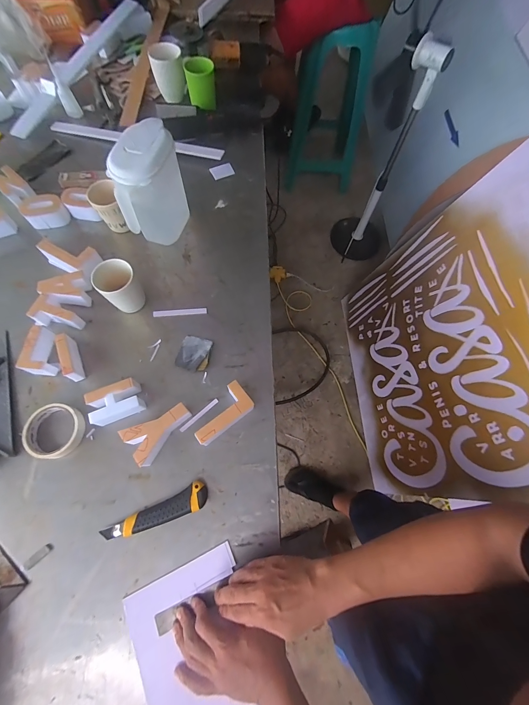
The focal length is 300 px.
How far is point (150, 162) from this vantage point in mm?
512

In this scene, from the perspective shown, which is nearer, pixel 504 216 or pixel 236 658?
pixel 236 658

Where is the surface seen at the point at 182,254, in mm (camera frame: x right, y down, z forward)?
(-184, -223, 671)

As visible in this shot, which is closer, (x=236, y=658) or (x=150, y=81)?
(x=236, y=658)

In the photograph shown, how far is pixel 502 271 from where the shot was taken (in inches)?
31.64

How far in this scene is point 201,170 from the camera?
2.498ft

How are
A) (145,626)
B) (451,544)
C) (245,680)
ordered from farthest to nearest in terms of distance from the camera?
(145,626) > (245,680) > (451,544)

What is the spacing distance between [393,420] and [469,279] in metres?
0.55

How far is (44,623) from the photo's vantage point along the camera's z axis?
17.41 inches

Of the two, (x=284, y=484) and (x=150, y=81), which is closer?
(x=150, y=81)

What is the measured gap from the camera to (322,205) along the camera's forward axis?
168.8cm

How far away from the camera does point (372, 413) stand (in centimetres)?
122.8

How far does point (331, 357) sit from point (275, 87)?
136.4 centimetres

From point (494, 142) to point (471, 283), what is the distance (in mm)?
648

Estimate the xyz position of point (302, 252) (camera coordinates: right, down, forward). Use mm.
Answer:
(210, -549, 1635)

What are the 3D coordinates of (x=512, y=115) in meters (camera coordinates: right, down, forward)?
(0.877, -0.838, 1.050)

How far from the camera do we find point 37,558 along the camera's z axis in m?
0.47

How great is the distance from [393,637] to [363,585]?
0.872ft

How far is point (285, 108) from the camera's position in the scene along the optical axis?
1.52 meters

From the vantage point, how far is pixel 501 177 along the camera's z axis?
825mm

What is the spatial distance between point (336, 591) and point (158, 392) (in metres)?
0.41

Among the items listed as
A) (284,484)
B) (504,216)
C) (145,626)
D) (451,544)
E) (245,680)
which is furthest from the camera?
(284,484)

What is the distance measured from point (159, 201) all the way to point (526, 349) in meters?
0.93
